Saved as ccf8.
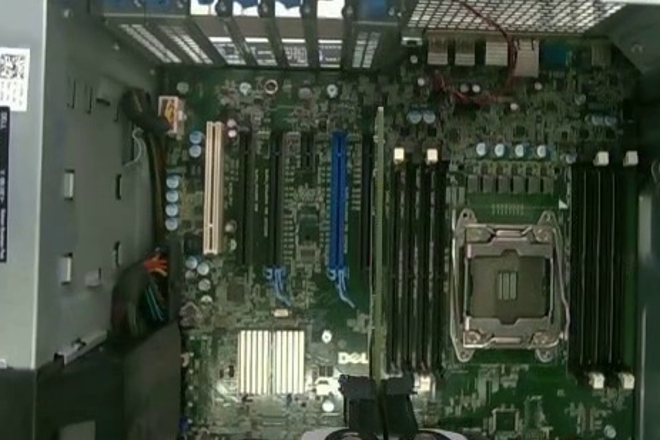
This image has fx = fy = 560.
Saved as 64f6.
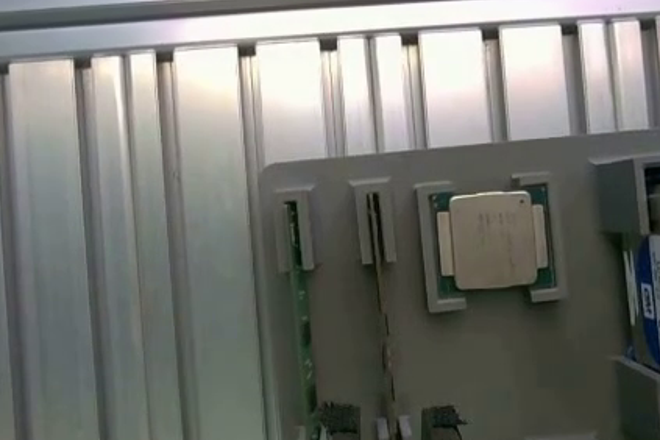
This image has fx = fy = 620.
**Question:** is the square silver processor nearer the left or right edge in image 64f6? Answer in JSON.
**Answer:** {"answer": "right"}

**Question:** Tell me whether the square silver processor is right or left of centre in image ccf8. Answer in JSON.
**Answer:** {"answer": "right"}

